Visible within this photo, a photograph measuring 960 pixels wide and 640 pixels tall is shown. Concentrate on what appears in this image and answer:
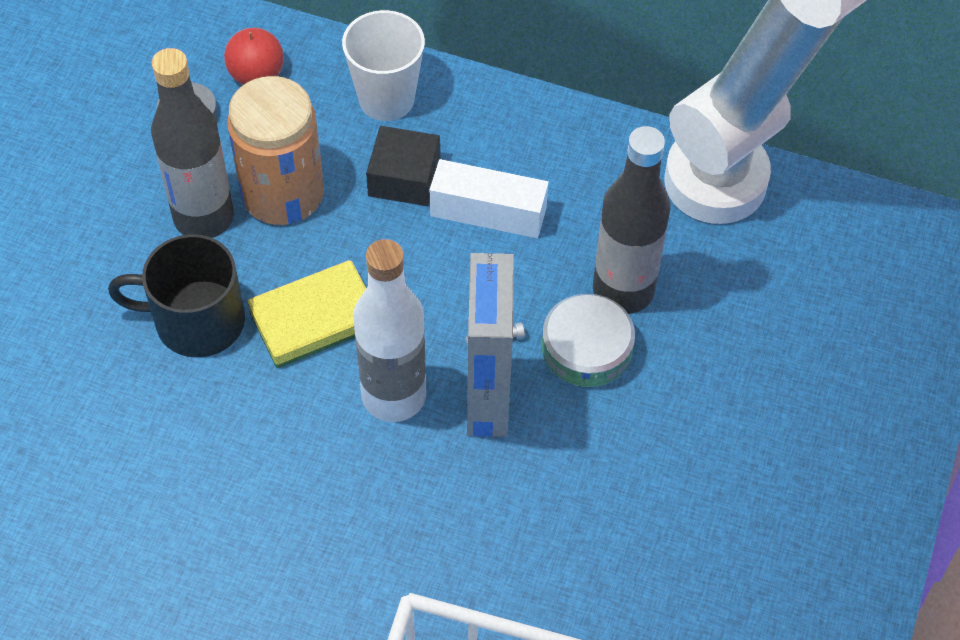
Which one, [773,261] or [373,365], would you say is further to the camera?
[773,261]

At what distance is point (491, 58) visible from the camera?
228.1 centimetres

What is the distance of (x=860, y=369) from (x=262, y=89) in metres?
0.614

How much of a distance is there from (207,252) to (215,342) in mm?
84

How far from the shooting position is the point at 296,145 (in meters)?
1.560

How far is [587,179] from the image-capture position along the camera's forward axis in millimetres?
1691

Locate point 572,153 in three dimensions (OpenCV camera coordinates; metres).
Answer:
(0.093, -0.168, 1.707)

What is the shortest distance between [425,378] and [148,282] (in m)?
0.268

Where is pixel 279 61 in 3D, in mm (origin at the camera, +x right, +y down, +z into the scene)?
(-203, -262, 1721)

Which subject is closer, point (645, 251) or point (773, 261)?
point (645, 251)

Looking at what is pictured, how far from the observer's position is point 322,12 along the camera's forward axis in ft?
7.633

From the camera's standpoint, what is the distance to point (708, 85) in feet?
5.188

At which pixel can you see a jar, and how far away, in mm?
(276, 150), 1555 mm

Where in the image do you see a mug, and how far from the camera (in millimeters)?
(189, 286), 1615 millimeters

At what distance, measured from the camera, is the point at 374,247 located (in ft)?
4.489

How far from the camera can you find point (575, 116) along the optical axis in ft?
5.682

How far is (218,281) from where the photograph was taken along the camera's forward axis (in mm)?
1612

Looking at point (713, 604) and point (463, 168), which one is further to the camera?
point (463, 168)

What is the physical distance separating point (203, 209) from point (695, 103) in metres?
0.472
